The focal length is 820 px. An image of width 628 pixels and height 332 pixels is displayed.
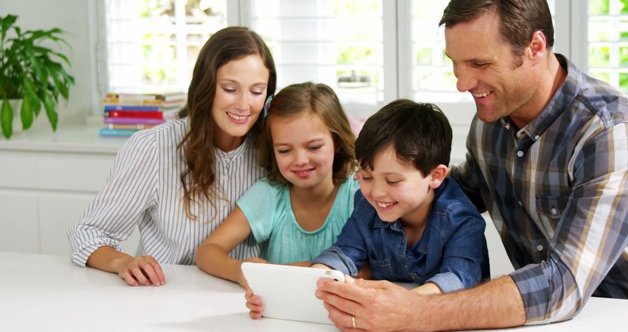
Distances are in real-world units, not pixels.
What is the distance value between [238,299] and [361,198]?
340mm

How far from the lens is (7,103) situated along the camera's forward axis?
10.4 ft

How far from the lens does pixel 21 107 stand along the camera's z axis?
322 centimetres

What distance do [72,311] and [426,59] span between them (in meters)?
1.92

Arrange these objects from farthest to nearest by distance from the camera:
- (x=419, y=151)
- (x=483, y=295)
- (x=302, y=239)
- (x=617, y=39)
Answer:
(x=617, y=39) > (x=302, y=239) > (x=419, y=151) > (x=483, y=295)

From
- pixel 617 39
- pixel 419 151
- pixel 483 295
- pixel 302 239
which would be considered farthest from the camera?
pixel 617 39

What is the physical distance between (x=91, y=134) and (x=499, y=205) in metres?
2.01

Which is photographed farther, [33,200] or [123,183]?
[33,200]

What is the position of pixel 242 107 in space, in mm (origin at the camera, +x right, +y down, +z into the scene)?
(-160, -132, 1839)

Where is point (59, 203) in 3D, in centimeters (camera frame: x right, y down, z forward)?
(-98, 14, 315)

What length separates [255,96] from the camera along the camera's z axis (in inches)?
73.5

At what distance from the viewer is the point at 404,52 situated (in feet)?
10.1

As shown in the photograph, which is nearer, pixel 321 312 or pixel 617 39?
pixel 321 312

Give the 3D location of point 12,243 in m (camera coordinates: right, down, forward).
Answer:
(-1.21, 0.31, 3.28)

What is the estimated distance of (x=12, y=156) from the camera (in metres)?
3.17

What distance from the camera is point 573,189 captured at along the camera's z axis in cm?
146

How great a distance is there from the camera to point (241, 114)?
1.85 metres

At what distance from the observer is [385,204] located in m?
1.56

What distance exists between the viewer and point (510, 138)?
1690 mm

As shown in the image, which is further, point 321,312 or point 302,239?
point 302,239

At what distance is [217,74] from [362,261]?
550 millimetres

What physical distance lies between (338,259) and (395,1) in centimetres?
166

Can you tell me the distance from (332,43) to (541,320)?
1975 mm
